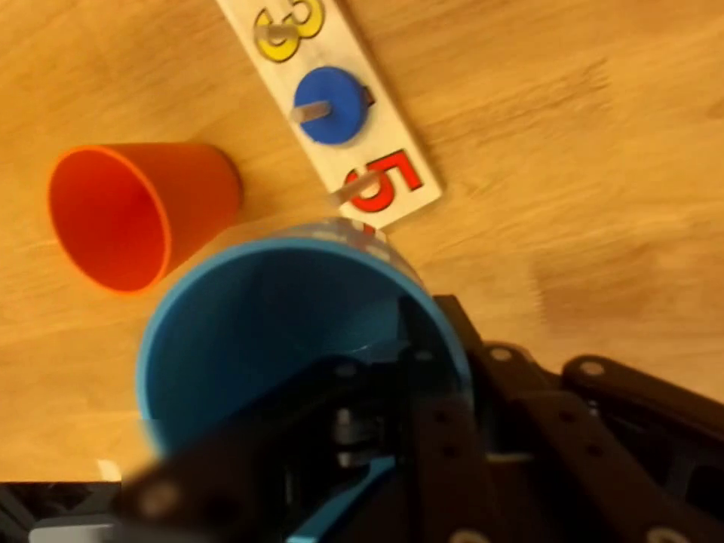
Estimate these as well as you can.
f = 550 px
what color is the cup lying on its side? It's orange.
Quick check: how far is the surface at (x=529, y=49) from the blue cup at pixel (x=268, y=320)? 17.0 cm.
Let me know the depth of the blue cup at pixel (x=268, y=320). 19.1 cm.
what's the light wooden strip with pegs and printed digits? It's a numbered peg board, probably a counting toy.
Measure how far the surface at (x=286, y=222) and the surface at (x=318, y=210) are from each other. 2.3 cm.
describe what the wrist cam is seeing A black gripper holds a cup above a wooden surface, with another cup lying on its side and a numbered peg board nearby.
